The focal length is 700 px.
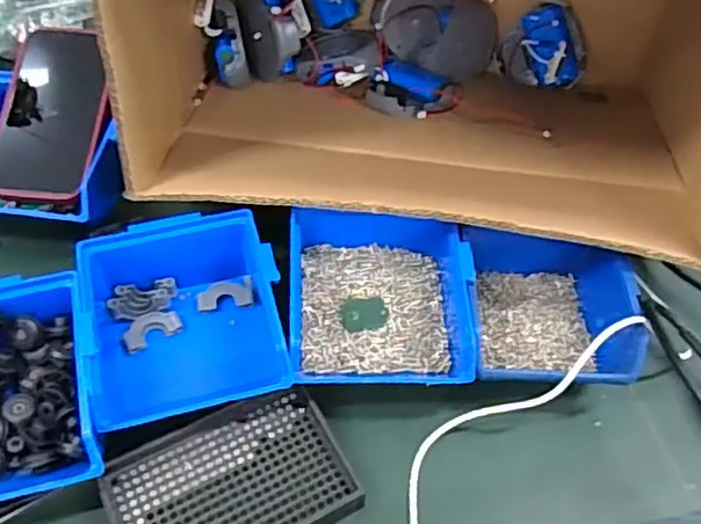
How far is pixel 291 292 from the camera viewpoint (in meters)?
0.442

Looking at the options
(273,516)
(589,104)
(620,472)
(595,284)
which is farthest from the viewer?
(589,104)

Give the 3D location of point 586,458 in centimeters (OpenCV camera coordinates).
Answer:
(15.4, 12.8, 45.5)

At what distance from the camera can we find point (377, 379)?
457 millimetres

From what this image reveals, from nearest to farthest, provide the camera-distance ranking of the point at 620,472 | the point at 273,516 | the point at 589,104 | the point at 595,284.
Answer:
the point at 273,516
the point at 620,472
the point at 595,284
the point at 589,104

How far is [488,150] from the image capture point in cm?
57.6

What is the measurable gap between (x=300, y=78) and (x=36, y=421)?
0.366 meters

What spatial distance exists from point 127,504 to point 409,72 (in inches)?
16.95

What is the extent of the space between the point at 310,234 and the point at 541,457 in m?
0.218

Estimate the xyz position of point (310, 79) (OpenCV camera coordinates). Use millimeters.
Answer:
(-36, -166, 632)

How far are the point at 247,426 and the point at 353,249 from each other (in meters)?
0.148

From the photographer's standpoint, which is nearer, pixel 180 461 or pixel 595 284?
pixel 180 461

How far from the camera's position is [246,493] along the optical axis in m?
0.416

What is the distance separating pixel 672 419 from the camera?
47.6 centimetres

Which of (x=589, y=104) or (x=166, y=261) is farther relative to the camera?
(x=589, y=104)

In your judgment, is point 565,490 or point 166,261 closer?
point 565,490

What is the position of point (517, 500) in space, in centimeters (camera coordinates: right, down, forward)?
(10.4, 14.8, 43.4)

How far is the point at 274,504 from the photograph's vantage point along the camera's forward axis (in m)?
0.414

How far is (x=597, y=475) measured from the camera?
0.449 m

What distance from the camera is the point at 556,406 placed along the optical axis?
0.478 m

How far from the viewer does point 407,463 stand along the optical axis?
0.440 meters

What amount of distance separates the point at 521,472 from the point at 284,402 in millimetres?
158

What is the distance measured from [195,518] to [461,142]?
36.0 cm
